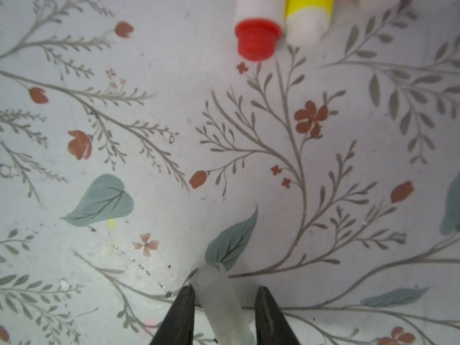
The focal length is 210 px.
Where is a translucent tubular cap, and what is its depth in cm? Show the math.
Pixel: (215, 293)
Opposite edges: (208, 320), (240, 306)
Span in pixels = √((240 − 208)² + (320 − 306)²) = 35 px
Actual span ≈ 1.6 cm
Depth = focal length × actual span ÷ span in pixels = 210 × 1.6 ÷ 35 = 9.6 cm
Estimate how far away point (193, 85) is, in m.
0.083
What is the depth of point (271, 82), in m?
0.081
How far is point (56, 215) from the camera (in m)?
0.095
